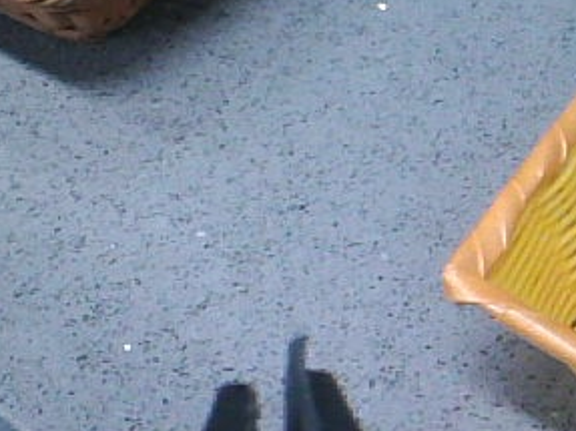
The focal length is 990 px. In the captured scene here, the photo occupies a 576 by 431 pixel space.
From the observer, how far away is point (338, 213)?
436 mm

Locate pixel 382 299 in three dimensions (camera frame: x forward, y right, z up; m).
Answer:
(0.405, 0.038, -0.034)

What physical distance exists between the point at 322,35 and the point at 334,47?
0.037 feet

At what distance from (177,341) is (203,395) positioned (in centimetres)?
2.7

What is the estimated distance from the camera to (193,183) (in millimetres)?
449

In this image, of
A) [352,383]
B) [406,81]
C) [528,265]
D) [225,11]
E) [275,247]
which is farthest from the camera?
[225,11]

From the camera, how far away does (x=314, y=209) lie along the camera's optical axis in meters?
0.44

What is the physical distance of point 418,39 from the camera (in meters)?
0.51

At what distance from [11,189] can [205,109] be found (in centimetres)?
10.0

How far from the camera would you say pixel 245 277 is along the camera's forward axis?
41.4 cm

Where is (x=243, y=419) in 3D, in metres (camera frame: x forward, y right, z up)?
(0.101, -0.004, -0.021)

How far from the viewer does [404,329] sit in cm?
39.5

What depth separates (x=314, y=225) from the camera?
432 millimetres

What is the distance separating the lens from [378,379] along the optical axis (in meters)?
0.38

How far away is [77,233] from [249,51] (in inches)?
5.50

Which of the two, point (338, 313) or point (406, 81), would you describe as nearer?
point (338, 313)

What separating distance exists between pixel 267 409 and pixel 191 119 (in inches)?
15.02

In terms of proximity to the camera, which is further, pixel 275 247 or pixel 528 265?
pixel 275 247

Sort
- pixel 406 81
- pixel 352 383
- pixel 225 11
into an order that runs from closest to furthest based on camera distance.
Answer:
pixel 352 383 < pixel 406 81 < pixel 225 11

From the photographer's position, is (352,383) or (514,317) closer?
(514,317)

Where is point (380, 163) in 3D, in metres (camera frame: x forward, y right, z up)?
(0.454, 0.042, 0.024)

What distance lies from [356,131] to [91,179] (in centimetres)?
12.6

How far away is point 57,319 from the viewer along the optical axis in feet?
1.32
